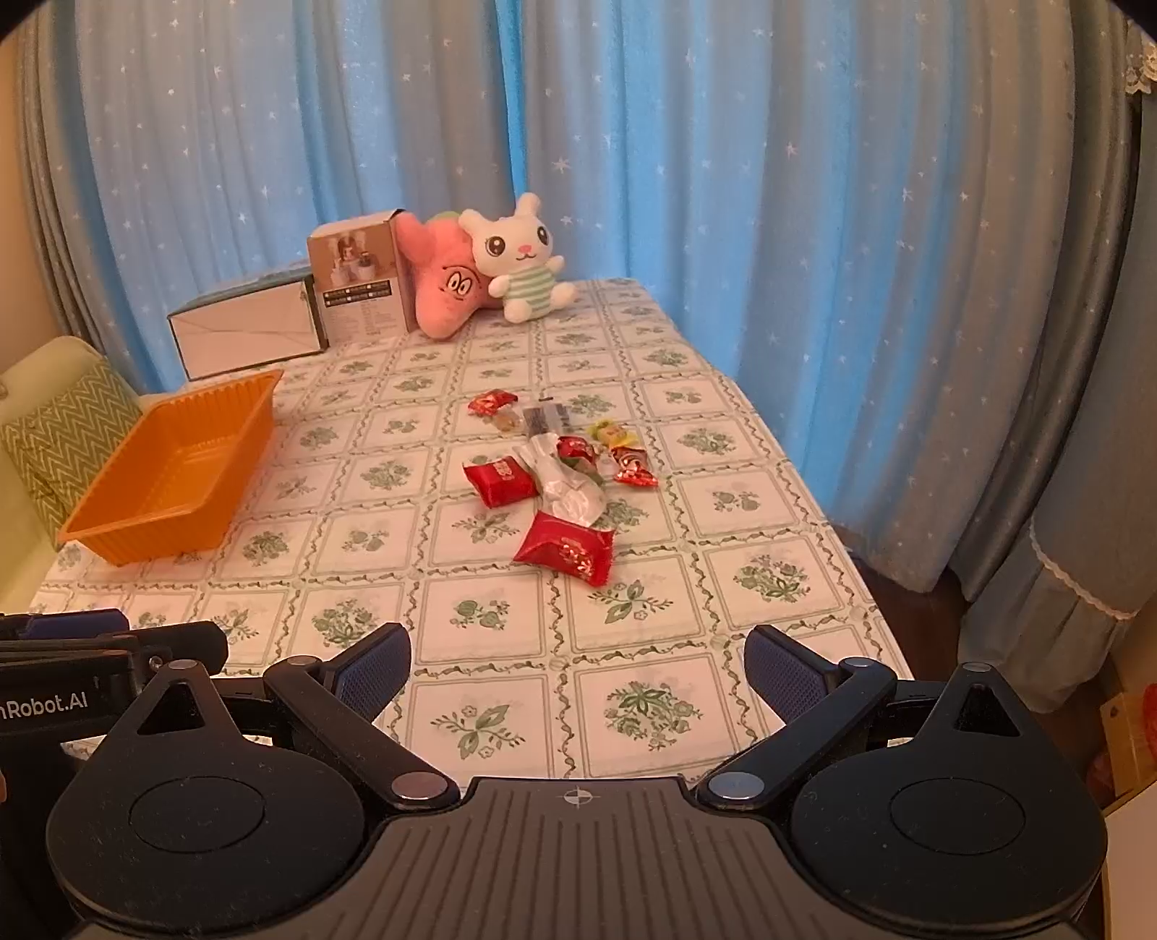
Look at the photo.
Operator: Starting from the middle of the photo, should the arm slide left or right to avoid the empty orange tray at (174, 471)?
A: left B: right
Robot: B
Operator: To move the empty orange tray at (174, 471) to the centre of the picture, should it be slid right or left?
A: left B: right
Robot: B
